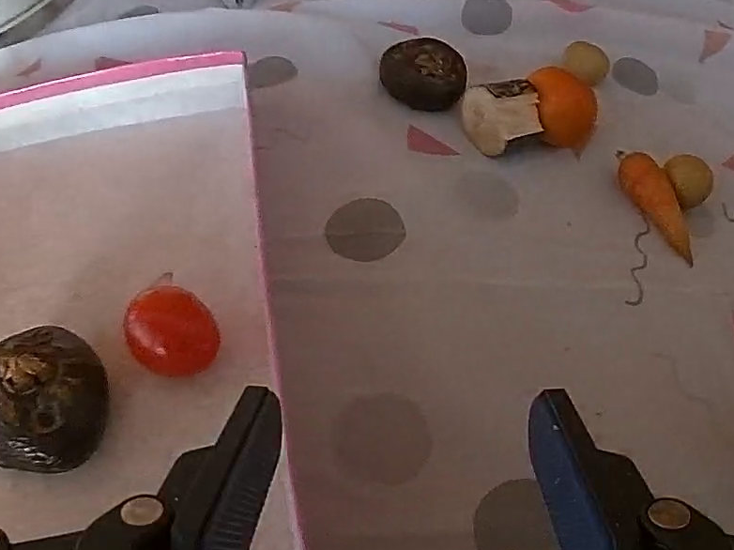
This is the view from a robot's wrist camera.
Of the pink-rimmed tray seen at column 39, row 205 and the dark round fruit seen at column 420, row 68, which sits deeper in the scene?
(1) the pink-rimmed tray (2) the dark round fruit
(2) the dark round fruit
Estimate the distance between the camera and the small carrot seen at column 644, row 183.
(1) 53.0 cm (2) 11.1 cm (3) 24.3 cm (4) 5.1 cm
(3) 24.3 cm
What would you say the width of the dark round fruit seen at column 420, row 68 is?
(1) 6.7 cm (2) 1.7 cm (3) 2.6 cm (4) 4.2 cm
(4) 4.2 cm
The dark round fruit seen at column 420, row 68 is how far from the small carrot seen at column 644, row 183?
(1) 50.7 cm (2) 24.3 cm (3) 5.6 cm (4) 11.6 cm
(4) 11.6 cm
